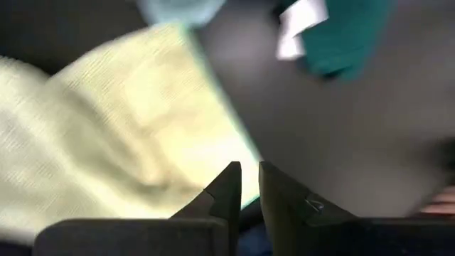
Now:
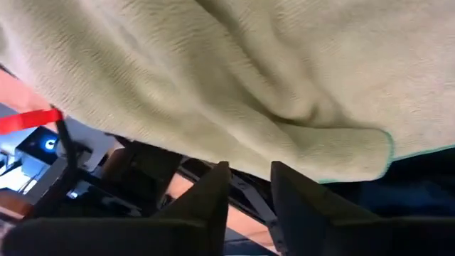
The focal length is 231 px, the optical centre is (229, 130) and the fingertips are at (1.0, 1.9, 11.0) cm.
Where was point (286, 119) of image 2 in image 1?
[145, 185]
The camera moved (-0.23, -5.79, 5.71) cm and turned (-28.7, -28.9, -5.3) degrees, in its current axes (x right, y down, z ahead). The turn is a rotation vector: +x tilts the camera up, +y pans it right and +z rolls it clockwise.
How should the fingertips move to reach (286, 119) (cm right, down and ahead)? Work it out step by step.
Same point in image 1: (145, 185)
Lens distortion: small
Without the rotation = (145, 185) rotated by (28.7, 28.9, 5.3) degrees = (268, 62)
Disparity in y = 62 - 119 = -57 px
Pixels from centre = 62 - 130 = -68 px
Depth = (focal length * move down - pixels from centre * move ahead) / disparity = (231 * (-5.79) - (-68) * 5.71) / (-57) = (-1337.49 - (-388.28)) / (-57) = -949.21 / (-57) = 16.7 cm
Right of the camera = (x - centre x) * depth / focal length = (286 - 229) * 16.7 / 231 = 4.1 cm
Down from the camera = (y - centre y) * depth / focal length = (119 - 130) * 16.7 / 231 = -0.8 cm
Offset = (right, down, depth) - fingertips = (4.1, -0.8, 16.7) - (1.0, 1.9, 11.0) = (3.1, -2.7, 5.7) cm
Between the fingers? no
